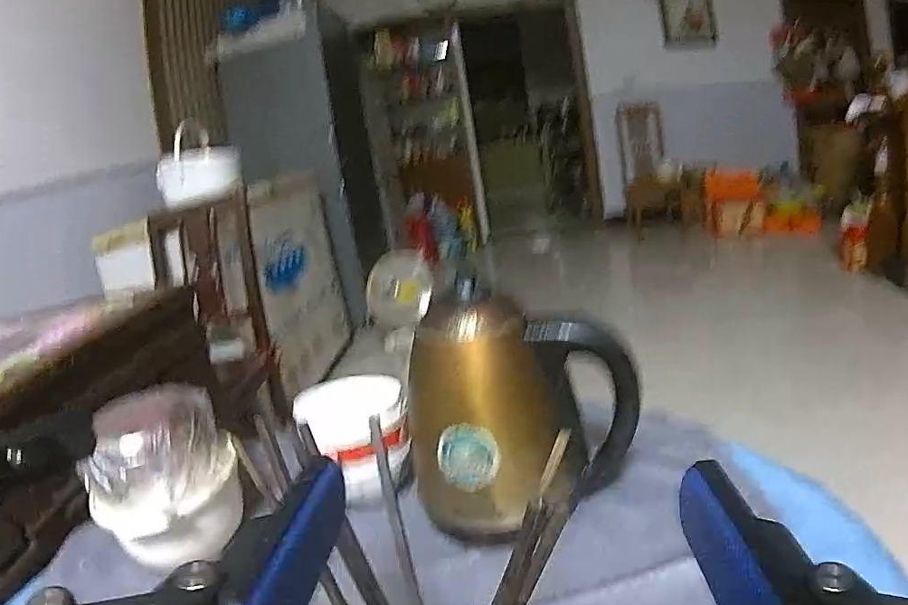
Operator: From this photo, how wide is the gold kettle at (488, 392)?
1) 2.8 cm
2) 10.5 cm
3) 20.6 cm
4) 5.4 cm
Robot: 3
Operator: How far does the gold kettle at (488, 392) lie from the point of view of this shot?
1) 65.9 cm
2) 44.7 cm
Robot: 2
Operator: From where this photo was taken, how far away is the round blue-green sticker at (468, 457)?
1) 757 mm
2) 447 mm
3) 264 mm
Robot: 2
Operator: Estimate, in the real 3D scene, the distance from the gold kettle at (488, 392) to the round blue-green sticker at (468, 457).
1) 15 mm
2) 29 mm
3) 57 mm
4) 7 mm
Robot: 3
